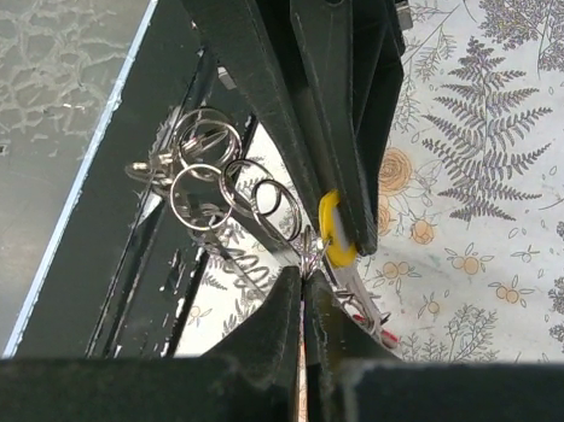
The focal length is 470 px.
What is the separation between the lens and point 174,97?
415mm

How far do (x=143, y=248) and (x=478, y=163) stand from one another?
27.8 cm

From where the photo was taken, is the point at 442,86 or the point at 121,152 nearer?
the point at 442,86

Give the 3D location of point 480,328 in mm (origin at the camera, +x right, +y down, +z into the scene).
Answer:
(146, 87, 339)

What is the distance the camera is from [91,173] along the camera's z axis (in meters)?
0.411

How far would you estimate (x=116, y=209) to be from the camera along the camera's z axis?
1.312 feet

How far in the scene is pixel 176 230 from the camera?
391 millimetres

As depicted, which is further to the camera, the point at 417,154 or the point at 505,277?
the point at 417,154

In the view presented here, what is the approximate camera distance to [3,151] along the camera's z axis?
430 millimetres

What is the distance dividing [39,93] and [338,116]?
38.9cm

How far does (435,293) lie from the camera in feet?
1.148

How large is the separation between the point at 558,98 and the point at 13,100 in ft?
1.541

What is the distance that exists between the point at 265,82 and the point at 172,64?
312 mm

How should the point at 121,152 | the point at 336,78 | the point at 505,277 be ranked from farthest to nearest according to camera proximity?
1. the point at 121,152
2. the point at 505,277
3. the point at 336,78

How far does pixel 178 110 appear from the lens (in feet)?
1.349

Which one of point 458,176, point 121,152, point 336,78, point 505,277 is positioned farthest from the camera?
point 121,152

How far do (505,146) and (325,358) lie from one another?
0.342 metres

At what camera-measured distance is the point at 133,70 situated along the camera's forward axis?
1.402 feet

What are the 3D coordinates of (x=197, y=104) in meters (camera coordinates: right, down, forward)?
(-0.072, -0.092, 0.413)

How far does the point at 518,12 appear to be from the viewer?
38.9cm

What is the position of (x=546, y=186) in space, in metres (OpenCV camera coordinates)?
(0.205, -0.019, 0.354)

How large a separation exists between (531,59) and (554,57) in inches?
0.73

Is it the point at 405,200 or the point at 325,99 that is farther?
the point at 405,200
